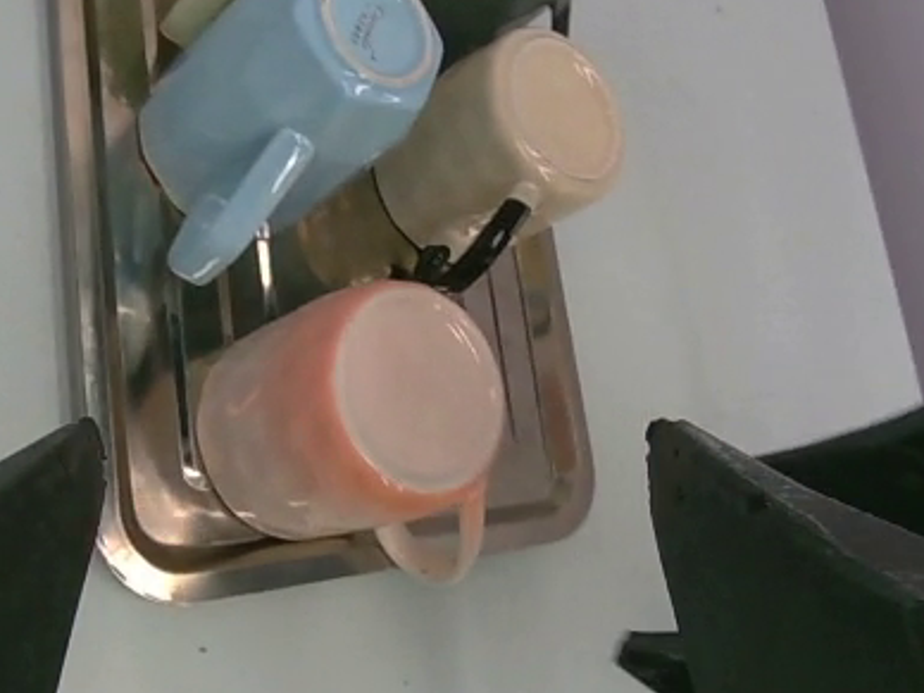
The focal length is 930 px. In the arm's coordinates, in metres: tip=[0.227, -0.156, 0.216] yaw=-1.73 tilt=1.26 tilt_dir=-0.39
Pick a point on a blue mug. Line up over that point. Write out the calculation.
Blue mug: at (308, 77)
Spot straight below the gripper: (17, 544)
Gap right in the image ≈ 0.049 m
Gap up in the image ≈ 0.144 m
Image right, in the arm's axes = (cos(yaw), sin(yaw)) = (cos(-1.73), sin(-1.73)) = (-0.159, -0.987)
Image up, in the arm's axes = (-sin(yaw), cos(yaw)) = (0.987, -0.159)
Move = gap right * image right + gap up * image up = 0.049 * (-0.159, -0.987) + 0.144 * (0.987, -0.159) = (0.134, -0.071) m
Target = tip + move = (0.227, -0.156) + (0.134, -0.071) = (0.361, -0.227) m
Length of the move = sqrt(0.134^2 + (-0.071)^2) = 0.152 m
Lined up before moving (within 0.02 m)? 0.152 >= 0.02, so no
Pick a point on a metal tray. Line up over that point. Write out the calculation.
Metal tray: at (148, 332)
Spot straight below the gripper: (17, 544)
Gap right in the image ≈ 0.039 m
Gap up in the image ≈ 0.082 m
Image right, in the arm's axes = (cos(yaw), sin(yaw)) = (cos(-1.73), sin(-1.73)) = (-0.159, -0.987)
Image up, in the arm's axes = (-sin(yaw), cos(yaw)) = (0.987, -0.159)
Move = gap right * image right + gap up * image up = 0.039 * (-0.159, -0.987) + 0.082 * (0.987, -0.159) = (0.075, -0.052) m
Target = tip + move = (0.227, -0.156) + (0.075, -0.052) = (0.302, -0.208) m
Length of the move = sqrt(0.075^2 + (-0.052)^2) = 0.091 m
Lined up before moving (within 0.02 m)? 0.091 >= 0.02, so no
